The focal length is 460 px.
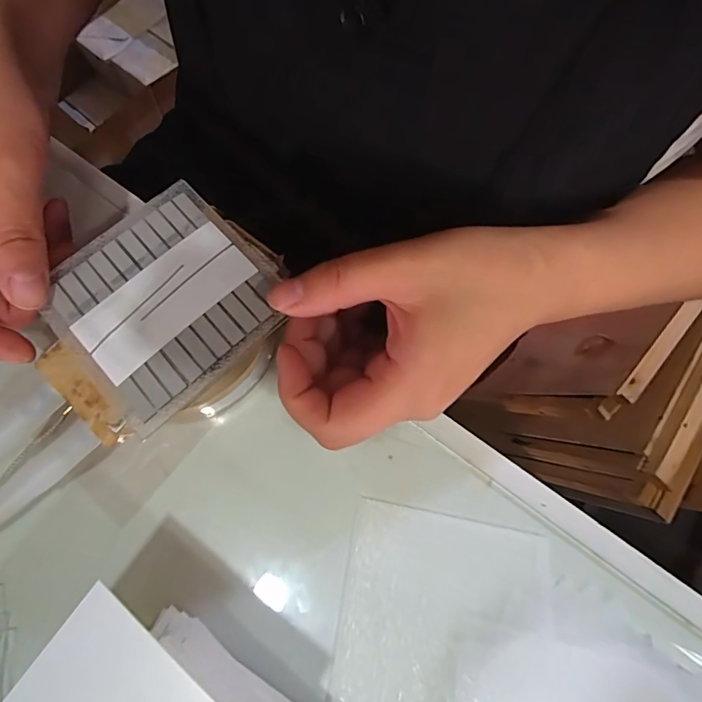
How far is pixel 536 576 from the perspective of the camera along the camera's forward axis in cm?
23.4

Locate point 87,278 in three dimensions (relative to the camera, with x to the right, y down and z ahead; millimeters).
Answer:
(-121, -34, 195)

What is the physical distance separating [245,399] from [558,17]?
20.6cm

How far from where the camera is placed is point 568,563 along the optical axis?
0.779ft

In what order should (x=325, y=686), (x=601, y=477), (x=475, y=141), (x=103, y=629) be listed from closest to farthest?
(x=103, y=629)
(x=475, y=141)
(x=325, y=686)
(x=601, y=477)

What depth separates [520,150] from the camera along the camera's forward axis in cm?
18.6

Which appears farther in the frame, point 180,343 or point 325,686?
point 325,686

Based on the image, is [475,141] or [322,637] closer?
[475,141]

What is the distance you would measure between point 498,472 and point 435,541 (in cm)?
4.8

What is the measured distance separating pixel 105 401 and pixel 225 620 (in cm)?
11.6

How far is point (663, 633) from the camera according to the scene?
0.235 m

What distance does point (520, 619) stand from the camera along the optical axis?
0.227 metres

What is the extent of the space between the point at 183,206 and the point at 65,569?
0.182m

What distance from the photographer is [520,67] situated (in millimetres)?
164

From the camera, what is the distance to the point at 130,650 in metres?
0.151

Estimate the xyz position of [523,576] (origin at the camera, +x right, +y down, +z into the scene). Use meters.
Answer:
(0.078, 0.103, 0.234)

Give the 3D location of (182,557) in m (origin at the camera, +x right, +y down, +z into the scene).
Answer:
(-0.082, 0.097, 0.223)

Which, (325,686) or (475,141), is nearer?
(475,141)

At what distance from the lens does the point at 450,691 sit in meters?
0.215

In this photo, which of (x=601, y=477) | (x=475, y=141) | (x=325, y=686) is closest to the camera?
(x=475, y=141)

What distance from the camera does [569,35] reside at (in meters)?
0.152

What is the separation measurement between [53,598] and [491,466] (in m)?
0.220
